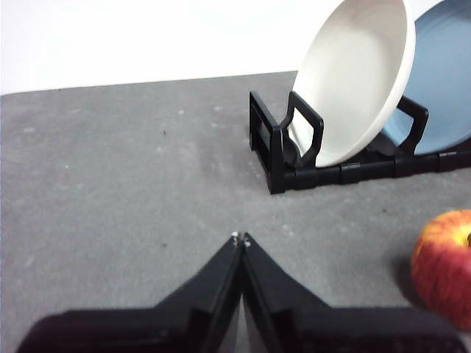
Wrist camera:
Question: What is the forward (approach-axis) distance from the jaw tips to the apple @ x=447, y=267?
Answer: 2.5 inches

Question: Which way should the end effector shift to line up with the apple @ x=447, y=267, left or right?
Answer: Right

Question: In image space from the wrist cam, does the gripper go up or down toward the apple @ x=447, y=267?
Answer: Down

